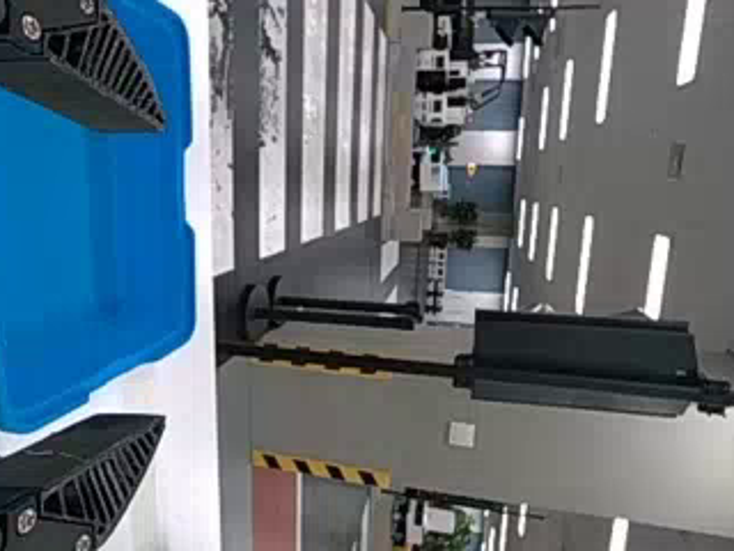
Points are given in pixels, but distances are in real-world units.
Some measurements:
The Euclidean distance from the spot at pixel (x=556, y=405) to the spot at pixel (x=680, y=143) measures 313.8 cm.
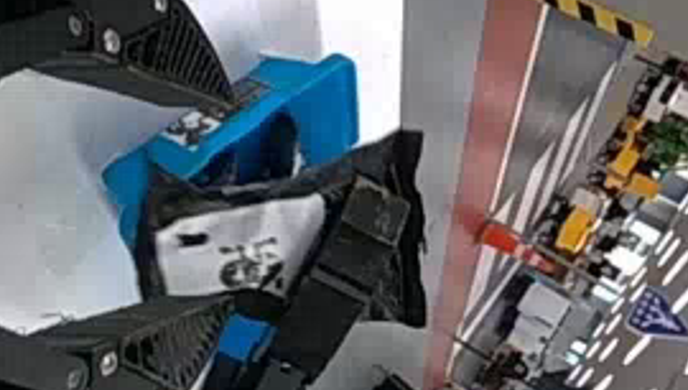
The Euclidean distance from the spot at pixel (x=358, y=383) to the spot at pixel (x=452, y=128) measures 232.5 cm.
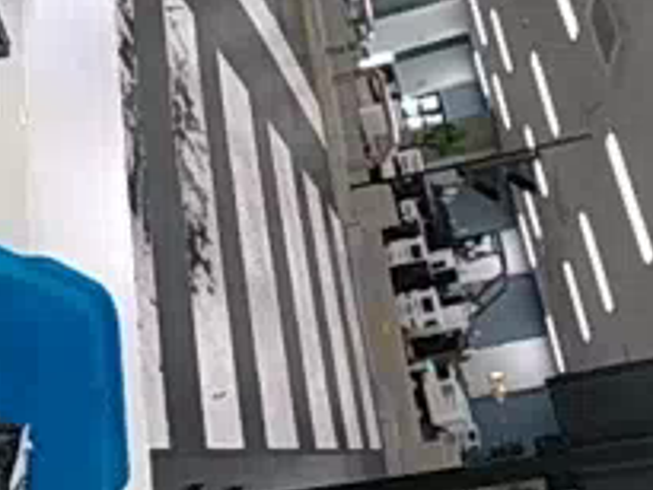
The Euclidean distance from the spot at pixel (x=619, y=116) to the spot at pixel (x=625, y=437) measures 547.0 cm.
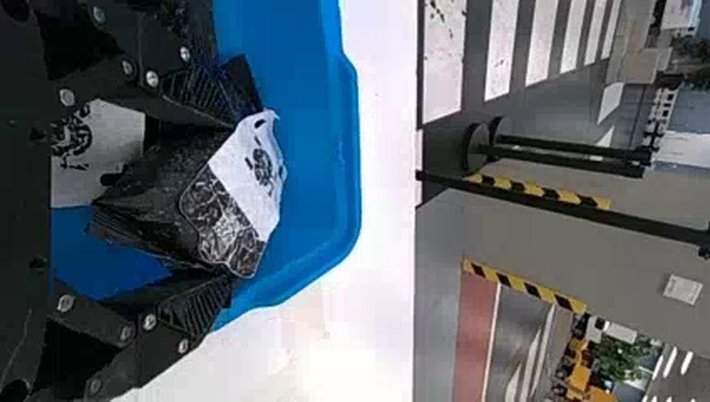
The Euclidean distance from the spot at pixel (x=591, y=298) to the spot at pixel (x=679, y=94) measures 1118.3 cm.
